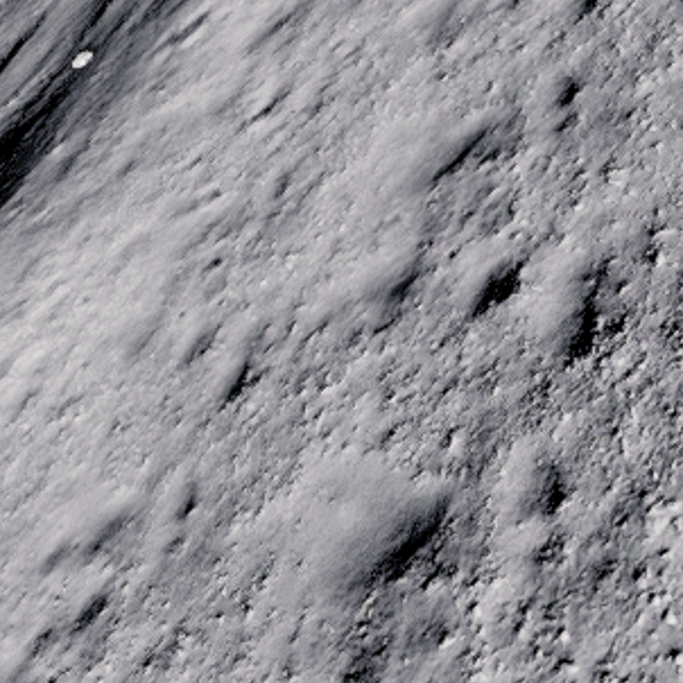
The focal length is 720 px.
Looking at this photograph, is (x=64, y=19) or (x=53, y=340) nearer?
(x=53, y=340)

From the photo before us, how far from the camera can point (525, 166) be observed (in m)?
7.07

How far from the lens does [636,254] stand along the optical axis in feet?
19.1

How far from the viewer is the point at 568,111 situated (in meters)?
6.98

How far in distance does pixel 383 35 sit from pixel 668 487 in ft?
24.4

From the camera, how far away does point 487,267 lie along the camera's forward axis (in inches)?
270

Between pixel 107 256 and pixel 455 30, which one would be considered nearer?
pixel 455 30

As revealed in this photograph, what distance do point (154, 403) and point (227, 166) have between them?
3704mm

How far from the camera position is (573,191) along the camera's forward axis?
6.55 m

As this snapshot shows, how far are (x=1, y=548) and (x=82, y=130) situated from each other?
8198 millimetres

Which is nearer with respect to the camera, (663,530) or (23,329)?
(663,530)

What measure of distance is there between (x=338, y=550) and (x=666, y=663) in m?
2.90

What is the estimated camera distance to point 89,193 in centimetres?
1297

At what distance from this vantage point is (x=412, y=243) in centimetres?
768

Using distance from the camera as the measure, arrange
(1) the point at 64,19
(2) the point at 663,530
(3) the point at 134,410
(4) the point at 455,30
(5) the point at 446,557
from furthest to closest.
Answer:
(1) the point at 64,19, (3) the point at 134,410, (4) the point at 455,30, (5) the point at 446,557, (2) the point at 663,530

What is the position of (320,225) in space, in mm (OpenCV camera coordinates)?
(-222, -1456, 8850)

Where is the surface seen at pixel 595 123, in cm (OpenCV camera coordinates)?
(253, -217, 669)

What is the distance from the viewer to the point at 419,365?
690 cm

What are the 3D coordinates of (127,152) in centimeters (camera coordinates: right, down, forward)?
(-362, -335, 1293)

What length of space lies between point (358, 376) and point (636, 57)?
427 centimetres

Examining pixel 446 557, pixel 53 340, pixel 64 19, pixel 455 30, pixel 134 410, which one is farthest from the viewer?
pixel 64 19

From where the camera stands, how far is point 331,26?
1083 cm

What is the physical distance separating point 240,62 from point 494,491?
29.9 feet
